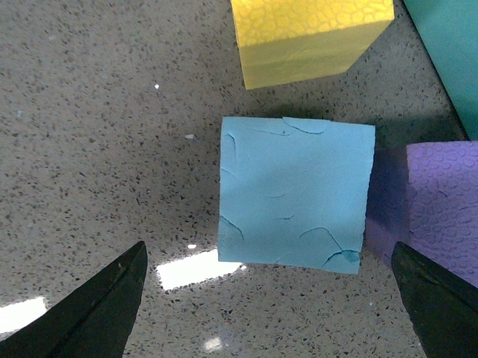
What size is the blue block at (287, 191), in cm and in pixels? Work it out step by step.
Actual size ~ 5.7 cm
Endpoints: (220, 185), (366, 199)
Size in the image = sqrt((366 - 220)**2 + (199 - 185)**2) = 147 px
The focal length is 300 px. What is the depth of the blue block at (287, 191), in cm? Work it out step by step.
Depth = focal length * actual size / size in the image = 300 * 5.7 / 147 = 11.6 cm
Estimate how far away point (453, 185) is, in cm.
11.1
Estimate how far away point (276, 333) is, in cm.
17.8
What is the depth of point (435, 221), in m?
0.113
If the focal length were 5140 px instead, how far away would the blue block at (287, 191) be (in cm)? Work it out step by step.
Depth = focal length * actual size / size in the image = 5140 * 5.7 / 147 = 199.3 cm
